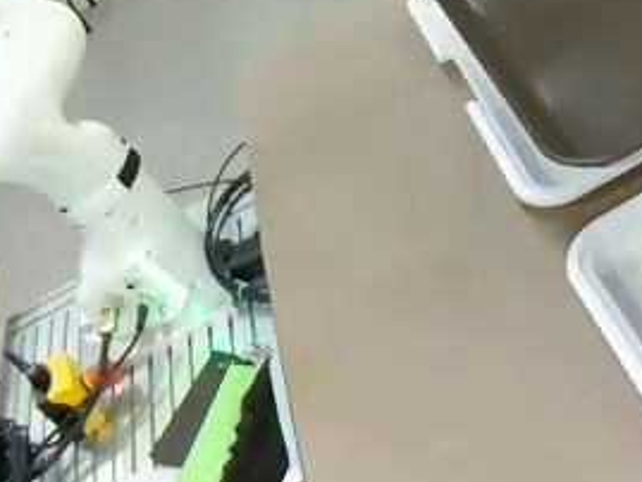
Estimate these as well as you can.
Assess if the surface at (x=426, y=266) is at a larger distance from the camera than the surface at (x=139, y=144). nope
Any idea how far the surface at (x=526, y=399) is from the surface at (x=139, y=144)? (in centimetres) 247.6
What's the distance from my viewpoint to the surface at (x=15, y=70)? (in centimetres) 87.2
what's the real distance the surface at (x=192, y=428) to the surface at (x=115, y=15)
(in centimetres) 335.8
